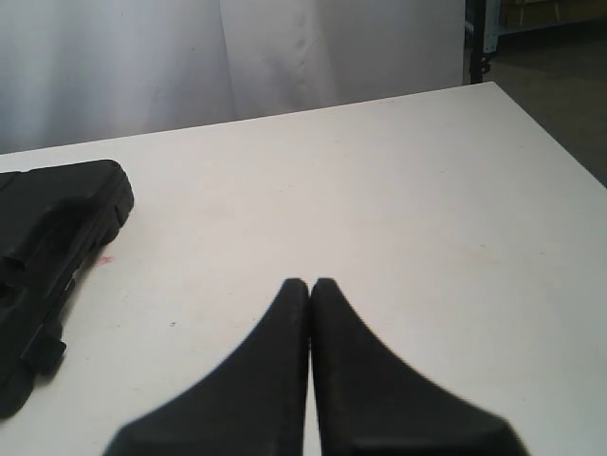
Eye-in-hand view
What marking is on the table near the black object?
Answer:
A faint reddish smudge
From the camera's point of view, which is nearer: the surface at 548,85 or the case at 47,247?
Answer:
case at 47,247
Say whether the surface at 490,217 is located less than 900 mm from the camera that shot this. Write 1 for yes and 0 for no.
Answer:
1
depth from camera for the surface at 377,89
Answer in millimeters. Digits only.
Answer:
816
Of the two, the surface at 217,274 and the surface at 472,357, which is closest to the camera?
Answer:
surface at 472,357
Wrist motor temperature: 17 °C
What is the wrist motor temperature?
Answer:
The wrist motor temperature is 17 °C.
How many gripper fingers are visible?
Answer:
Two
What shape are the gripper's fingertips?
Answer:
Narrow and tapered
